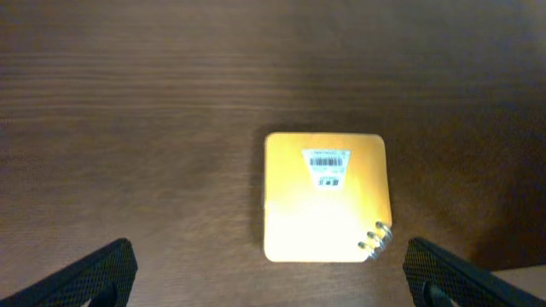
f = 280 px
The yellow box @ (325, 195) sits 17.3 cm from the camera.
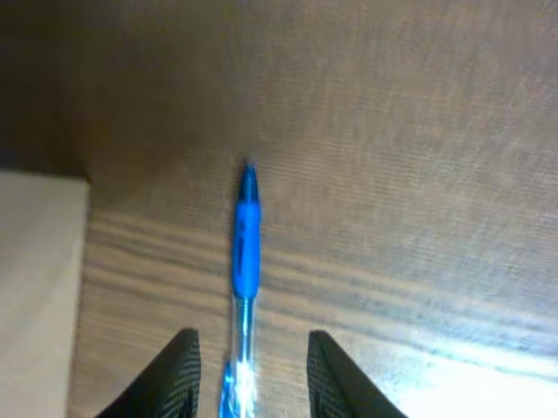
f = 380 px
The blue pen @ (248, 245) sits 16.0 cm from the camera.
